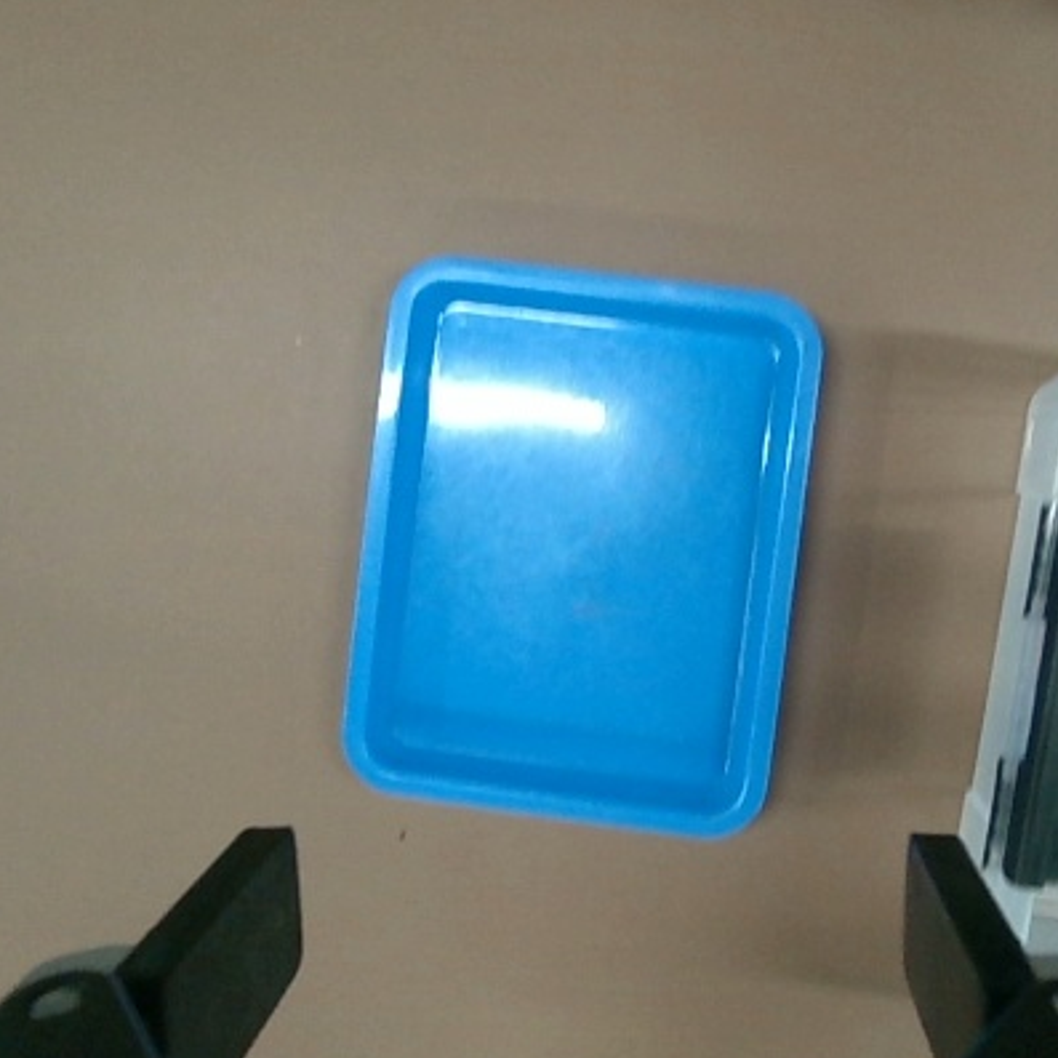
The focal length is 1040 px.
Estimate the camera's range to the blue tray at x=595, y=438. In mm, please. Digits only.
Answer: 651
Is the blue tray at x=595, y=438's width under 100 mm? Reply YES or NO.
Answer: NO
